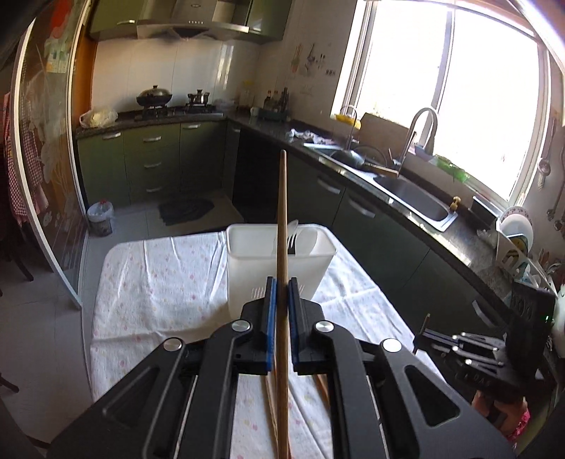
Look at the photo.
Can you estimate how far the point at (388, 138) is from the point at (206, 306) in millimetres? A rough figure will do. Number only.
1291
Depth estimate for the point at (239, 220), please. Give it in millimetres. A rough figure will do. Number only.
1803
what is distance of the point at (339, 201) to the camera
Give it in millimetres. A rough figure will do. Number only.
874
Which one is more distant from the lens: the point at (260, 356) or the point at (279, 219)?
point at (279, 219)
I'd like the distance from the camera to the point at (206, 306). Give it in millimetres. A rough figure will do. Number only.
353
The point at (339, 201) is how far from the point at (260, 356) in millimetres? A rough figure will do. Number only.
862
